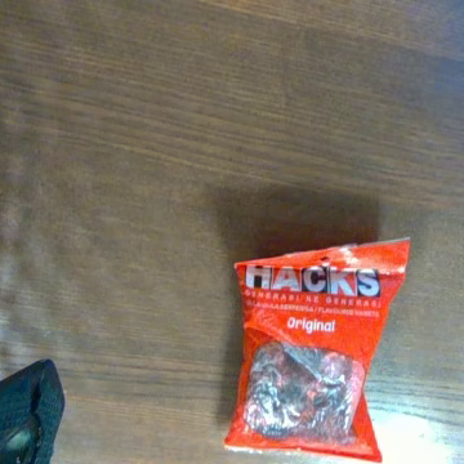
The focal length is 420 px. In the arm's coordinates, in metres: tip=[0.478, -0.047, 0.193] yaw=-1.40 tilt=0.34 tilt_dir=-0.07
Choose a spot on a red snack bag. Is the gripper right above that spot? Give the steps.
Red snack bag: at (316, 294)
Going straight down, the gripper lands at: (245, 244)
Error right in the picture ≈ 0.046 m
Error up in the picture ≈ -0.028 m
Picture right, in the arm's axes = (cos(yaw), sin(yaw)) = (cos(-1.40), sin(-1.40)) = (0.170, -0.985)
Picture up, in the arm's axes = (-sin(yaw), cos(yaw)) = (0.985, 0.170)
Move = error right × picture right + error up × picture up = 0.046 × (0.170, -0.985) + (-0.028) × (0.985, 0.170) = (-0.020, -0.050) m
Target = tip + move = (0.478, -0.047) + (-0.020, -0.050) = (0.458, -0.097) m
Length of the move = √((-0.020)² + (-0.050)²) = 0.054 m
Lined up (within 0.02 m)? 0.054 ≥ 0.02, so no
